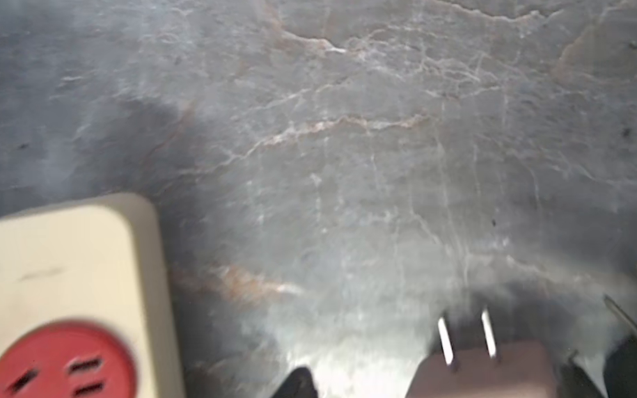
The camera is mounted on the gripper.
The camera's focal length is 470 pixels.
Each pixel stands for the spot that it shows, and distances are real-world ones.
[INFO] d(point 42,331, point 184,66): 9 centimeters
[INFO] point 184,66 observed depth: 18 centimeters
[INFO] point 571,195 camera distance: 13 centimeters
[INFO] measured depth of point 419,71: 15 centimeters
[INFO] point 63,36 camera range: 20 centimeters
